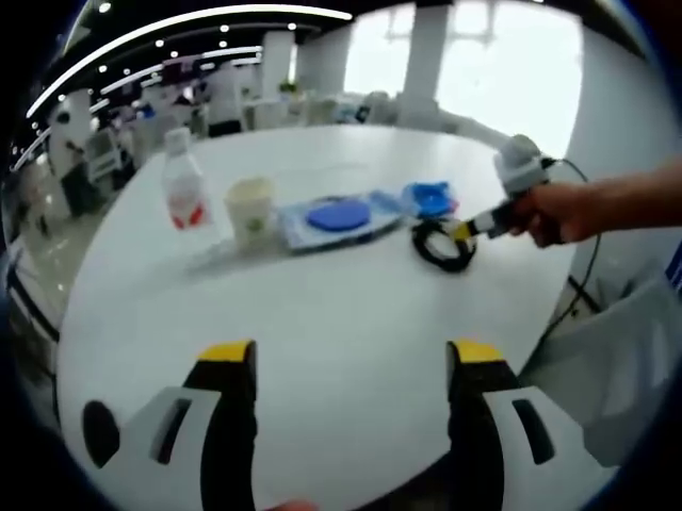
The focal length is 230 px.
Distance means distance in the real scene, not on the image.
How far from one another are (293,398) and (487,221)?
0.308 meters

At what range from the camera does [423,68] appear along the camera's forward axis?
2.108 meters

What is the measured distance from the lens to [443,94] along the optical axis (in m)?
2.130

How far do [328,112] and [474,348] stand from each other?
3301 millimetres

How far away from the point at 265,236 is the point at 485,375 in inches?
11.05

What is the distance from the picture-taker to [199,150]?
65.4 cm

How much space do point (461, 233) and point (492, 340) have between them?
0.553 ft

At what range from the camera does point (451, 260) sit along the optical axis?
30.0 cm

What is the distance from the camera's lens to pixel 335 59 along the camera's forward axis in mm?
3465

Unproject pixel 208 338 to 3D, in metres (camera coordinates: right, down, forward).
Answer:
(-0.143, 0.089, 0.185)

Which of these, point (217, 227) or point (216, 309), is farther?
point (217, 227)

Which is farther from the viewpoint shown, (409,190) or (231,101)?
(231,101)

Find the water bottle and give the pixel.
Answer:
[184,192]

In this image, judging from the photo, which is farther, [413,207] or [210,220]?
[413,207]

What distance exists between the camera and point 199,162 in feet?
1.827

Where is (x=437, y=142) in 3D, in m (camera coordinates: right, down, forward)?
(0.491, -0.602, 1.094)

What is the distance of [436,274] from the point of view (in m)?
0.293

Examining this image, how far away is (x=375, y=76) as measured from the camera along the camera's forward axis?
2.976 metres
